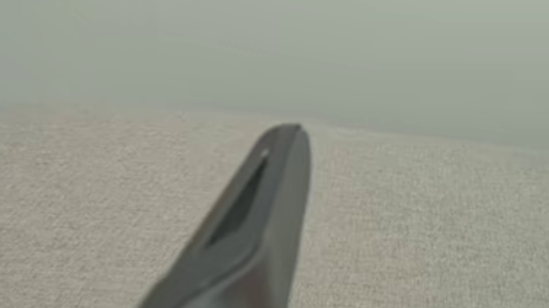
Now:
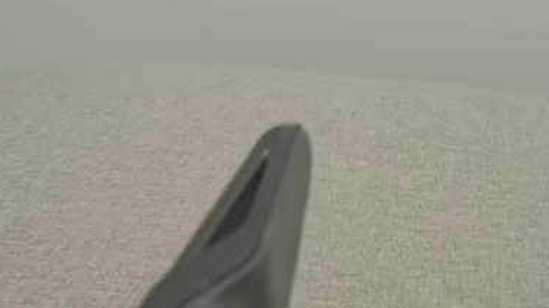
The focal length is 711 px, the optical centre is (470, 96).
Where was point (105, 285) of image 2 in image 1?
out of view
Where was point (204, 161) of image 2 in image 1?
[158, 220]
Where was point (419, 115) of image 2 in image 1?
[383, 173]
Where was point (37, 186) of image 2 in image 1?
out of view
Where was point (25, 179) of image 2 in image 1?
out of view
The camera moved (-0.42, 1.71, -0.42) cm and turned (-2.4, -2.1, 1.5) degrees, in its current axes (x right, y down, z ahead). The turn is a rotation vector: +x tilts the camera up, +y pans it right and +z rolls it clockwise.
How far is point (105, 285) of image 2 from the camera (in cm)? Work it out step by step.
Match in image 1: out of view, so can't triangulate
Depth ≈ 27.6 cm
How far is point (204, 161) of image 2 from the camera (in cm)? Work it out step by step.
Match in image 1: (158, 220)
Lens distortion: small
Without the rotation = (158, 220) rotated by (2.4, 2.1, -1.5) degrees = (193, 195)
Shift in y = 195 − 161 = 34 px
Pixels from centre = 195 − 96 = 99 px
Depth = (focal length × move down − pixels from centre × move ahead) ÷ shift = (711 × 1.71 − 99 × (-0.42)) ÷ 34 = (1215.81 − (-41.58)) ÷ 34 = 1257.39 ÷ 34 = 37.0 cm
